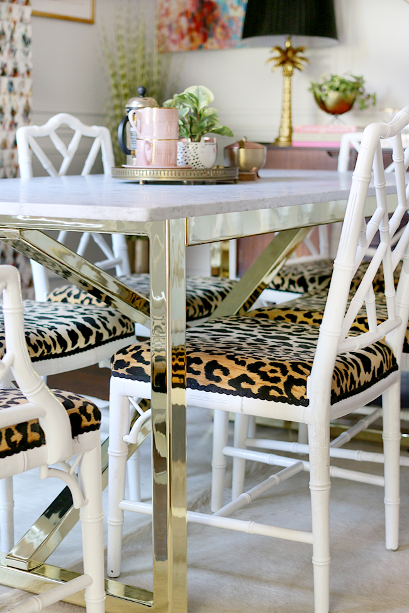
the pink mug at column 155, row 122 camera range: 2.6m
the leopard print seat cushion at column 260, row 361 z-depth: 2.3m
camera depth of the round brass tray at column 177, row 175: 2.6m
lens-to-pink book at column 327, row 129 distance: 4.5m
